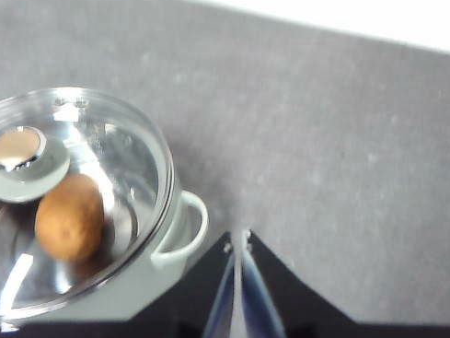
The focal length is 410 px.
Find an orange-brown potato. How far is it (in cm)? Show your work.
Location: (70, 216)
Endpoints: (69, 176), (69, 264)
Apparent size = 264 - 176 = 88 px
Real size ≈ 8.9 cm
Distance = focal length * real size / apparent size = 410 * 8.9 / 88 = 41.5 cm
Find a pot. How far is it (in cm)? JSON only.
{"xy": [173, 247], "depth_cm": 37.6}
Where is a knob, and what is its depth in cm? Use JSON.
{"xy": [22, 162], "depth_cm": 33.1}
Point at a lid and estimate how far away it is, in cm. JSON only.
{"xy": [113, 140], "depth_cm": 45.7}
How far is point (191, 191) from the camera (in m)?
0.545
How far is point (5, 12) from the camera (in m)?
0.817
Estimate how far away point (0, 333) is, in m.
0.055
